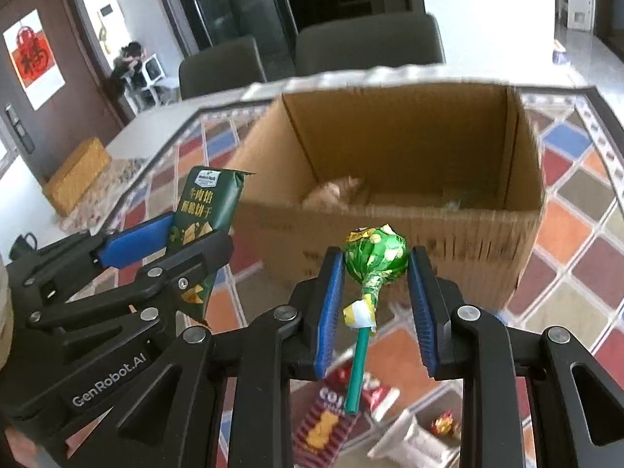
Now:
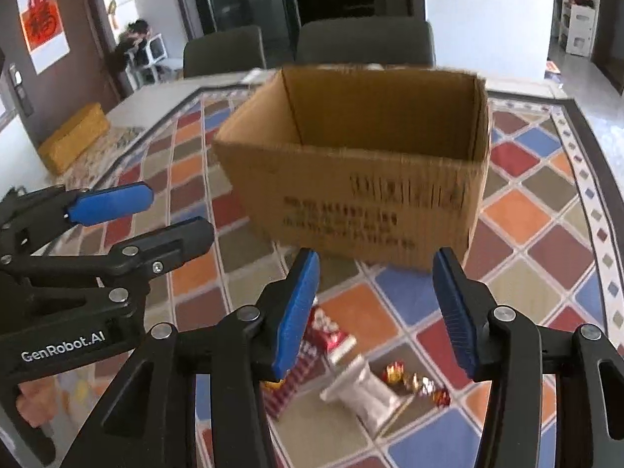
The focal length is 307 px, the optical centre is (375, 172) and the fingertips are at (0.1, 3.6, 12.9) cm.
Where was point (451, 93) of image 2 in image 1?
[482, 108]
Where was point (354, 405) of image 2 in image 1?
[405, 463]
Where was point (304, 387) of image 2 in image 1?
[348, 444]
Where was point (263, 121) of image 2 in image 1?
[269, 155]
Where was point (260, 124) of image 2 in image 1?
[267, 159]
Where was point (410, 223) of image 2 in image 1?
[453, 274]
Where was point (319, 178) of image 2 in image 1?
[344, 235]
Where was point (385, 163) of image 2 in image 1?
[425, 221]
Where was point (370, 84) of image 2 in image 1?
[387, 104]
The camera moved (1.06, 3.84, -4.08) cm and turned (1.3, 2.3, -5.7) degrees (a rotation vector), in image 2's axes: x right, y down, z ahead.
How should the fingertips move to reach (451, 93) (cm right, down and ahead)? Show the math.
Match in image 1: (482, 108)
Lens distortion: small
With the camera's turn undone = (482, 108) rotated by (-1.3, -2.3, 5.7) degrees = (473, 126)
Shift in y = 126 − 93 = 33 px
Pixels from centre = 126 − 172 = -46 px
Depth = (focal length × move down − pixels from centre × move ahead) / shift = (307 × 3.84 − (-46) × (-4.08)) / 33 = (1178.88 − 187.68) / 33 = 991.2 / 33 = 30.0 cm
Right of the camera ≈ 7.9 cm
Down from the camera ≈ -8.2 cm
From the fingertips = (right, down, depth) − fingertips = (7.9, -8.2, 30.0) − (0.1, 3.6, 12.9) = (7.8, -11.8, 17.1) cm
Between the fingers? no
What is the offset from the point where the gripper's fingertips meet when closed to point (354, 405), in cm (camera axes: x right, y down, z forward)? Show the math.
Match in image 1: (405, 463)
Lens distortion: too large to triangulate
Depth ≈ 18.2 cm
Right of the camera ≈ -1.5 cm
Down from the camera ≈ 17.6 cm
From the fingertips = (right, down, depth) − fingertips = (-1.5, 17.6, 18.2) − (0.1, 3.6, 12.9) = (-1.6, 14.0, 5.3) cm
Between the fingers? no
